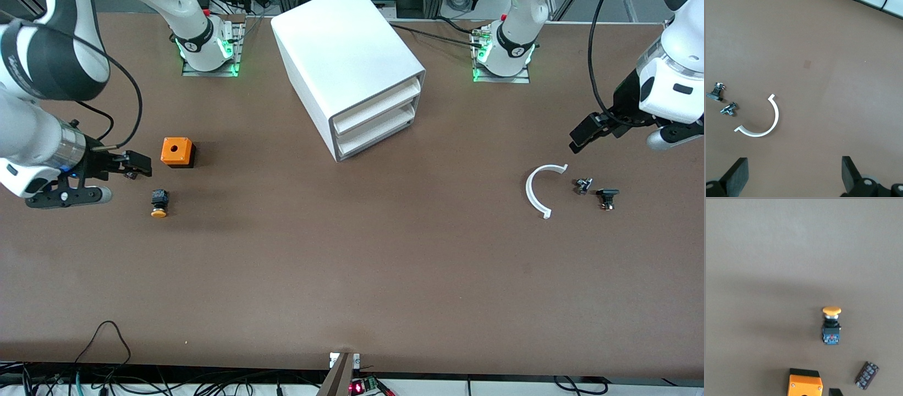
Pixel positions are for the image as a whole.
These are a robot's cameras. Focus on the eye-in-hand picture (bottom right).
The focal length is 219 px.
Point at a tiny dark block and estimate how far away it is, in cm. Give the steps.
Location: (866, 375)
Edges: (858, 387), (873, 364)
Span in the image = √((873 - 858)² + (387 - 364)²) = 27 px
Actual span ≈ 6.5 cm
Distance from the camera = focal length · actual span / span in the image = 219 · 6.5 / 27 = 52.7 cm
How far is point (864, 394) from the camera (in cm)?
54.1
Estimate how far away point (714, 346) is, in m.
0.516
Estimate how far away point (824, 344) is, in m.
0.509
